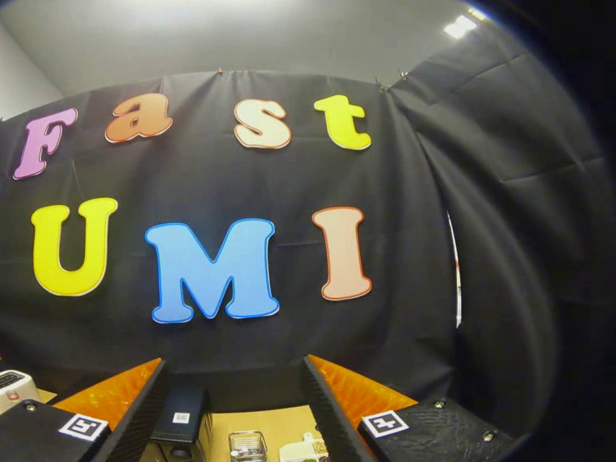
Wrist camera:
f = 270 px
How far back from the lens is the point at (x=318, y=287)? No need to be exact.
Around 677 millimeters.

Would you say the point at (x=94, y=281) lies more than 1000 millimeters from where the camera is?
nope

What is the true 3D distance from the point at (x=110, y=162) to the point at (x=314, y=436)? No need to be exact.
Approximately 1022 millimeters.

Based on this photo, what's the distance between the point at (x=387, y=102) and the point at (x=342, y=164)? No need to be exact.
Roughly 476 millimeters.

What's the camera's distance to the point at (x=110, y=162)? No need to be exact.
570 millimeters.

